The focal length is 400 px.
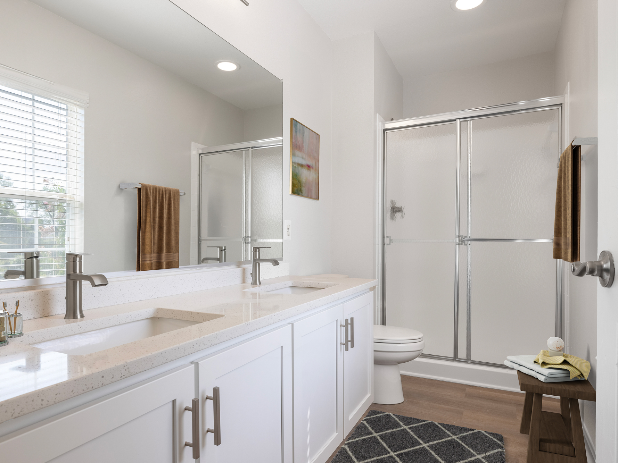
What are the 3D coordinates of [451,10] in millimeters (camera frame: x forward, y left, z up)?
(2700, -941, 1466)

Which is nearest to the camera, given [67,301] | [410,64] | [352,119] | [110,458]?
[110,458]

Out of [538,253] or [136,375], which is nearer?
[136,375]

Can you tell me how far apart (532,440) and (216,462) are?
1.40 m

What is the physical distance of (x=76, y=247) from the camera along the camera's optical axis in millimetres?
1181

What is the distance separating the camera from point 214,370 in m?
0.99

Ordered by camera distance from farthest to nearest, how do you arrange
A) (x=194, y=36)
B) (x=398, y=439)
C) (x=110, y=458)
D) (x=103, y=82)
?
(x=398, y=439) → (x=194, y=36) → (x=103, y=82) → (x=110, y=458)

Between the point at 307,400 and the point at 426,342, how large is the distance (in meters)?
1.78

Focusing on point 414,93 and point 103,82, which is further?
point 414,93

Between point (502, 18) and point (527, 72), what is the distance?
776 millimetres

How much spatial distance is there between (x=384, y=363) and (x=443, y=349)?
774mm

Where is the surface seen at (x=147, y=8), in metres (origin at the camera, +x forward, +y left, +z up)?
(1.47, 0.60, 0.83)

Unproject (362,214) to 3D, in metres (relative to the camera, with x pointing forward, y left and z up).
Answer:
(2.96, -0.39, 0.13)

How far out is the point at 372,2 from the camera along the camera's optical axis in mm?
2595

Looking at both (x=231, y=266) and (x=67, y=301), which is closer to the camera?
(x=67, y=301)

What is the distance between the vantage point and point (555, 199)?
2408 millimetres

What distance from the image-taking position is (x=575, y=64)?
7.47 feet

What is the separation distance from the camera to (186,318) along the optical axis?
1.24 m

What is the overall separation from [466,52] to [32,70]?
10.5ft

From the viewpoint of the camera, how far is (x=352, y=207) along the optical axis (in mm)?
2988

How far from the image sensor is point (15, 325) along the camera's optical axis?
880 millimetres

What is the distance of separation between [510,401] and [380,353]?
90 cm

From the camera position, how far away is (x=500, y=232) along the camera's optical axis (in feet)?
9.28
